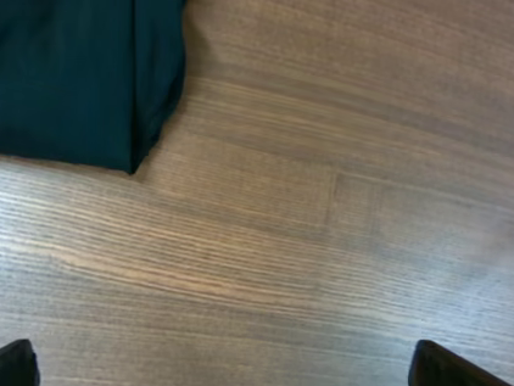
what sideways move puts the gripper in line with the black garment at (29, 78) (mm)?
It comes to 95 mm left.
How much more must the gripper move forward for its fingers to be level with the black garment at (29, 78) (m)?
0.130 m forward.
